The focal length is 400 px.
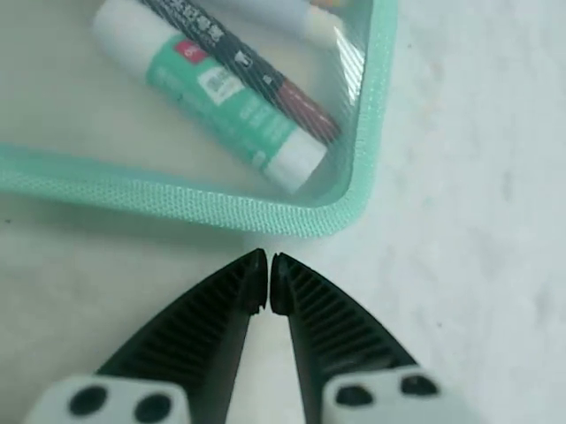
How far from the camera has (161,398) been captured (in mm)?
76

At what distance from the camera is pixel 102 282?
0.16 metres

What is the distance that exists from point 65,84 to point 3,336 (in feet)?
0.33

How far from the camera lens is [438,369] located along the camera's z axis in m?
0.18

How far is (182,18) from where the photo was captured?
0.16 meters

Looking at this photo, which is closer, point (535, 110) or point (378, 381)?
point (378, 381)

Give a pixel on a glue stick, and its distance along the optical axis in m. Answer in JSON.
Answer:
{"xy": [208, 97], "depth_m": 0.154}

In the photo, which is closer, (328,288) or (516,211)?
(328,288)

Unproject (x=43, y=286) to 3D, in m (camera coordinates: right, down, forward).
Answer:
(-0.095, 0.029, 0.153)

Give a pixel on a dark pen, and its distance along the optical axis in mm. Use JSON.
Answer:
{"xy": [256, 75], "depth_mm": 159}

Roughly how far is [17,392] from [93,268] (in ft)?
0.17

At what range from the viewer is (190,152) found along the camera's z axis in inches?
6.51

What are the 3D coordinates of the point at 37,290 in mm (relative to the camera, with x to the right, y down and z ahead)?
(-98, 30, 153)

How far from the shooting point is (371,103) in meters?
0.15

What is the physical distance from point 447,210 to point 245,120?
0.10 meters

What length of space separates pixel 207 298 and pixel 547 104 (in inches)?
7.35

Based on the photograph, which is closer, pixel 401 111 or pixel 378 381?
pixel 378 381

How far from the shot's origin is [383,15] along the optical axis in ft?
0.51

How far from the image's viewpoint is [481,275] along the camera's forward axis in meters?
0.19
